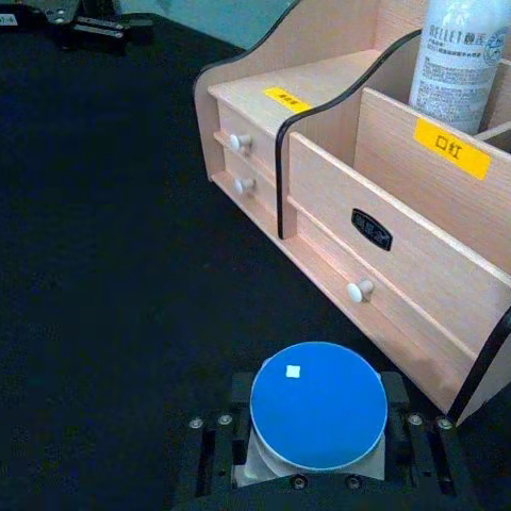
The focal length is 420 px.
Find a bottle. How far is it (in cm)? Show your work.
Position in the image: (464, 31)
Opposite edges: (419, 50), (496, 68)
Size in the image = sqrt((496 - 419)^2 + (68 - 50)^2) = 79 px
True size: about 4.2 cm
Depth = focal length * true size / size in the image = 420 * 4.2 / 79 = 22.3 cm
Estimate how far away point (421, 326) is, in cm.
22.4
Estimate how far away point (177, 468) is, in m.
0.199
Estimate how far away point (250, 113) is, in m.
0.287
